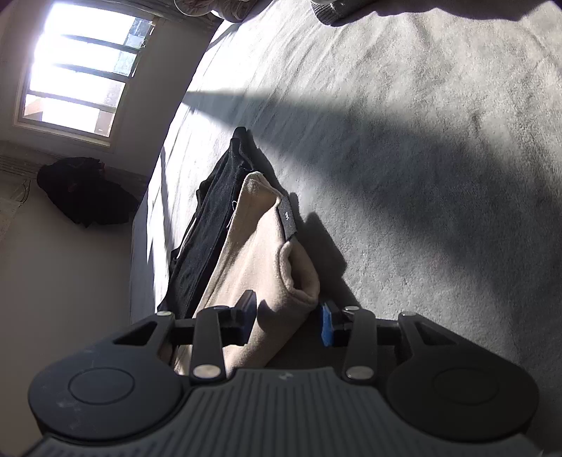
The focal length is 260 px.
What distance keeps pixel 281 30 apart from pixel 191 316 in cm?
43.7

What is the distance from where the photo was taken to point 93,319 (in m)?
1.527

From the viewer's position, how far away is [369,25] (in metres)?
0.165

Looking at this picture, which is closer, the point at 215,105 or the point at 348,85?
the point at 348,85

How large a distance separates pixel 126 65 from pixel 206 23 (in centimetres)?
90.7

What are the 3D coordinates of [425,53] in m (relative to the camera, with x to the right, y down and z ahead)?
(0.090, -0.114, 0.118)

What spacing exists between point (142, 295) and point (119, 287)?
1360mm

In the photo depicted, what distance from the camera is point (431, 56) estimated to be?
0.375ft

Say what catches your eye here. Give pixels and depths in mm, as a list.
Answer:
- small black label (287, 222): 172 mm
- black garment (207, 225): 337 mm

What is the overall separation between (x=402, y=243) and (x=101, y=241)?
268.4cm

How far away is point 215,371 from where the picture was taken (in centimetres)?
5.7

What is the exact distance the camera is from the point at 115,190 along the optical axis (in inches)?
83.29

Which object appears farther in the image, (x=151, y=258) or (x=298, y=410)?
(x=151, y=258)

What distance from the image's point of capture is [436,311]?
0.096 meters

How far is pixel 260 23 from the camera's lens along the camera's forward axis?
0.414 meters

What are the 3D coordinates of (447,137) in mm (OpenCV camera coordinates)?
(81, -47, 104)

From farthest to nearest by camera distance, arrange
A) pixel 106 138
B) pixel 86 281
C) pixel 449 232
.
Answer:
1. pixel 106 138
2. pixel 86 281
3. pixel 449 232

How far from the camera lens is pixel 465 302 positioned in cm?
8.6
